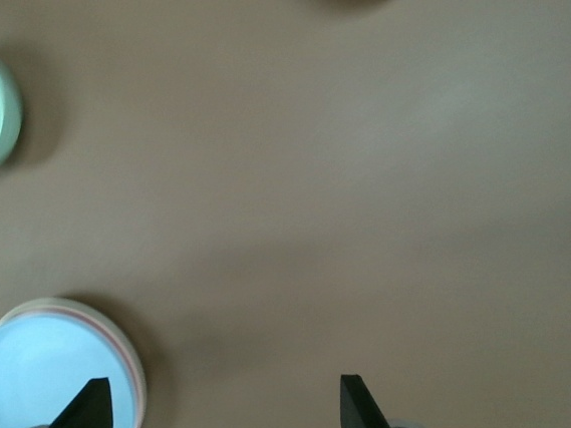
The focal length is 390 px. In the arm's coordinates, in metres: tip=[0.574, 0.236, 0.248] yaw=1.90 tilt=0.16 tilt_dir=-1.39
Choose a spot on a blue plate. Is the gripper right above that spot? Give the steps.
Blue plate: pixel (38, 401)
Spot straight below the gripper: (277, 276)
Error right in the picture ≈ -0.257 m
Error up in the picture ≈ -0.132 m
Picture right, in the arm's axes = (cos(yaw), sin(yaw)) = (cos(1.90), sin(1.90)) = (-0.323, 0.946)
Picture up, in the arm's axes = (-sin(yaw), cos(yaw)) = (-0.946, -0.323)
Move = error right × picture right + error up × picture up = -0.257 × (-0.323, 0.946) + (-0.132) × (-0.946, -0.323) = (0.208, -0.200) m
New position = tip + move = (0.574, 0.236) + (0.208, -0.200) = (0.782, 0.036) m
Length of the move = √(0.208² + (-0.200)²) = 0.289 m
Lined up (within 0.02 m)? 0.289 ≥ 0.02, so no
